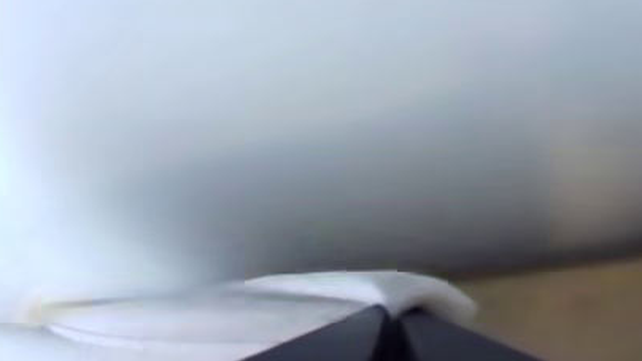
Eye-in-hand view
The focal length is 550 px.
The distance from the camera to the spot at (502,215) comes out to 47.4 cm.
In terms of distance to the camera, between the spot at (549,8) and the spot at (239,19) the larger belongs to the spot at (239,19).
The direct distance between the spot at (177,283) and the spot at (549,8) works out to 54.9 cm.
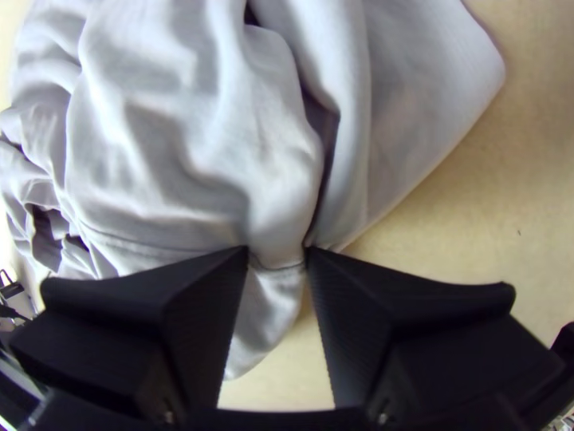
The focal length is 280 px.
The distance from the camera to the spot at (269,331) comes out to 12.3 cm.
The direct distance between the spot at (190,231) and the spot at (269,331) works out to 6.1 cm.
